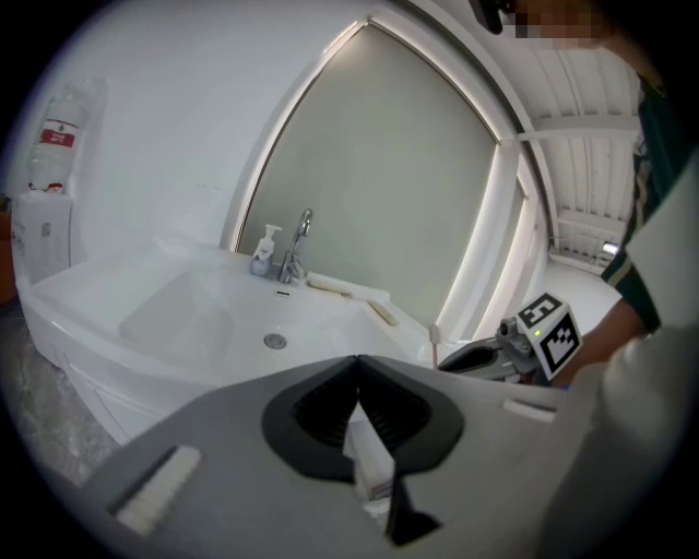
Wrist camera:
From this vantage point, how far off is the surface at [303, 252]? [cm] Digits only. -> 75.4
Can you tell me which is farther away, the surface at [314, 257] or the surface at [386, 335]? -> surface at [314, 257]
From the camera, how far is the surface at [241, 162]? [cm] Digits only. -> 42.2
